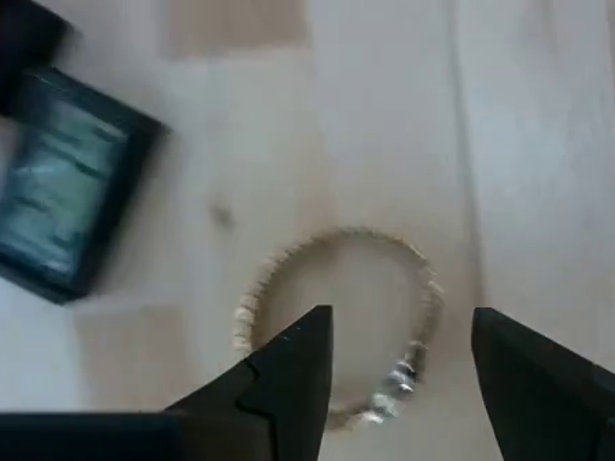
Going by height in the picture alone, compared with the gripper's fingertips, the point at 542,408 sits lower.
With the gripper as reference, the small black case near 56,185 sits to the left.
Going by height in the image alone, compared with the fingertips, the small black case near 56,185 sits higher.
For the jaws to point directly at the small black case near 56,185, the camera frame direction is up.
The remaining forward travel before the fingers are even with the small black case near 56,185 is 0.030 m.
